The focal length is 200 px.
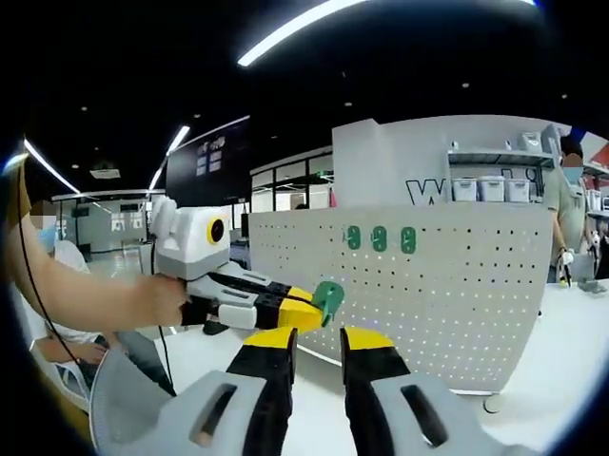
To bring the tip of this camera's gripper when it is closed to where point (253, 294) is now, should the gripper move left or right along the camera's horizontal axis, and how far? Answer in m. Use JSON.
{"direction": "left", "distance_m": 0.066}

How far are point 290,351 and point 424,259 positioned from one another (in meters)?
0.29

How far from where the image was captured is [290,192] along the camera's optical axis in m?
4.61

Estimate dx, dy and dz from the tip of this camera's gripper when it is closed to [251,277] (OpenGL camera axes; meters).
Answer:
(-0.078, 0.009, -0.073)

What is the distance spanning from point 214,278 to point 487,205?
37.5 cm

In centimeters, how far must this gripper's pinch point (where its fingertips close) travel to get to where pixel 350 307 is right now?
28.2

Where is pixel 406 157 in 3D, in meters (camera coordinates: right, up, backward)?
(1.302, 1.100, -2.534)

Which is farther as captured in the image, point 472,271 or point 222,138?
point 222,138

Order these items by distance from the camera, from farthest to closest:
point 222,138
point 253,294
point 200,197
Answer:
point 200,197, point 222,138, point 253,294

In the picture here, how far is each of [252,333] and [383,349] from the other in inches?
23.44

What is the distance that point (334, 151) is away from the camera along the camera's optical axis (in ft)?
9.95

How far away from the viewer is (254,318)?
14.9 cm

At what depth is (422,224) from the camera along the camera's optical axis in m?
0.29

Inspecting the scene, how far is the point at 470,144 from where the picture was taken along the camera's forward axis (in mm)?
1910

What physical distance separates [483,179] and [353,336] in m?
2.29

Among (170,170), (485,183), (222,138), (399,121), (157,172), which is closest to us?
(222,138)

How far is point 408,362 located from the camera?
0.31 meters

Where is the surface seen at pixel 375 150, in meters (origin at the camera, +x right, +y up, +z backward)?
(0.855, 1.198, -2.637)

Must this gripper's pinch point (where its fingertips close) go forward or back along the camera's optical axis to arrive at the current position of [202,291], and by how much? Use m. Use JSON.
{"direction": "forward", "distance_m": 0.019}

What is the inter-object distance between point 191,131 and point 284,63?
1.96 metres

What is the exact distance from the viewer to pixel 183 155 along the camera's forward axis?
79.1cm

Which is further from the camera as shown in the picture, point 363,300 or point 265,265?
point 265,265

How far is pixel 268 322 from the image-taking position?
0.15m

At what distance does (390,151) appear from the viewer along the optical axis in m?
2.67

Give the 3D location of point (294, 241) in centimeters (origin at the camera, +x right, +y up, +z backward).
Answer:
(-4.9, -1.9, -46.5)

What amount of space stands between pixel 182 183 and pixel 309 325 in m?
0.97

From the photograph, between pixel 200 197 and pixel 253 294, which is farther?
pixel 200 197
